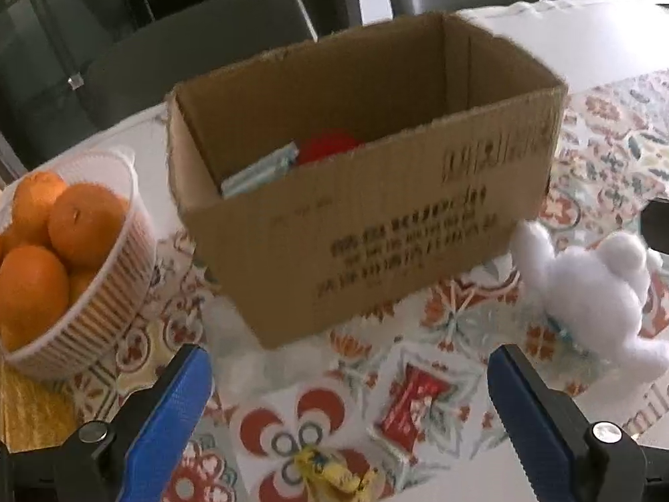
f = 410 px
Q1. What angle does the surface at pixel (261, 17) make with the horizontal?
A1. 68°

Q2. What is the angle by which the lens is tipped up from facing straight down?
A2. 38°

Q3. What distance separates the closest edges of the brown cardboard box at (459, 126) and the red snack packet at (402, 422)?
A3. 0.050 m

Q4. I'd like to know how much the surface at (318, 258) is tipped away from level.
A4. 89°

